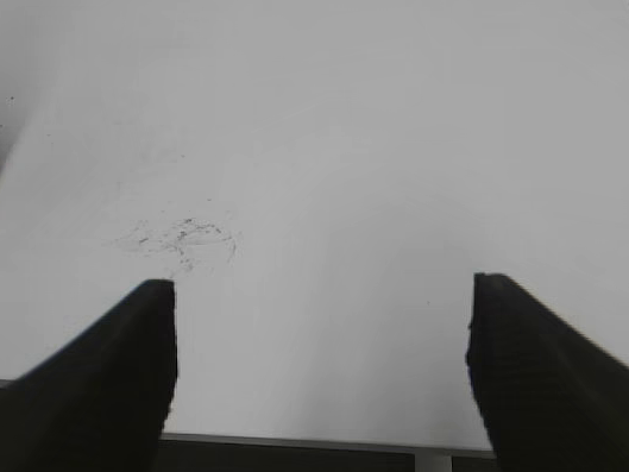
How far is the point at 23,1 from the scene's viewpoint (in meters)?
0.557

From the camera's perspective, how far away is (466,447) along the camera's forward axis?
33.4 centimetres

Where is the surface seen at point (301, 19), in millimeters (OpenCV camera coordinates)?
(-12, -202, 534)

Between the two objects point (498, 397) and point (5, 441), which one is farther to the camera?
point (498, 397)

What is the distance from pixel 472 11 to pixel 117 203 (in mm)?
363

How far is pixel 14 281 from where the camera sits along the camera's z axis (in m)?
0.397

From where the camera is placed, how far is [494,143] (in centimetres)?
44.9

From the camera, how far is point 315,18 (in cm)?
53.5

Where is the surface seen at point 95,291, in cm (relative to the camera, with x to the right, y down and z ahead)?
(-14.3, 3.6, 39.1)

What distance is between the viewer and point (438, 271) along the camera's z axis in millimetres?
392

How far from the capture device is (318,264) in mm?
397

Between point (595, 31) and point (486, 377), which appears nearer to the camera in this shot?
point (486, 377)

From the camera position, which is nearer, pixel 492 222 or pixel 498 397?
pixel 498 397

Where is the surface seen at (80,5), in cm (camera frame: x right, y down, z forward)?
(-22.2, -21.9, 55.3)

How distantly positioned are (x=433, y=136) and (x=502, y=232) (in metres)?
0.098

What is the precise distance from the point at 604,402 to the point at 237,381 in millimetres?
301

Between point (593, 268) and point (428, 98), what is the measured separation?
186mm

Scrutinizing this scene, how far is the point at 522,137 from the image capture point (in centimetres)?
45.1

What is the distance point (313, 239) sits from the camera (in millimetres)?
408

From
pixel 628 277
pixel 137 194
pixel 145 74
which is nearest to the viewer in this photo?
pixel 628 277

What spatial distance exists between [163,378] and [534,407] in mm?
65

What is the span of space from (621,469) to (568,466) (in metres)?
0.015

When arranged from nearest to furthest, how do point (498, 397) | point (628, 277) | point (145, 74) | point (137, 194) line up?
point (498, 397), point (628, 277), point (137, 194), point (145, 74)
